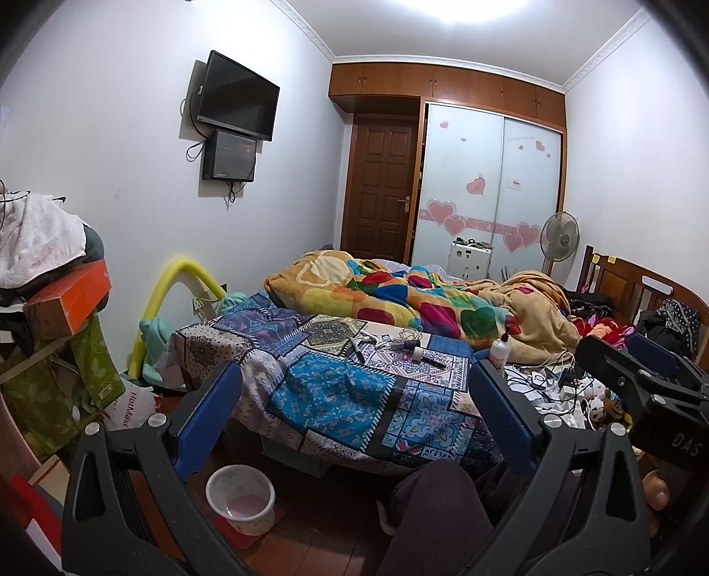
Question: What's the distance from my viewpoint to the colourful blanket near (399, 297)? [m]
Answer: 1.076

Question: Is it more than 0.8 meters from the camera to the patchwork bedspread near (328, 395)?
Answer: No

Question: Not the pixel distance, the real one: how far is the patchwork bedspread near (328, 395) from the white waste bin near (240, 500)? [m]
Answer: 0.498

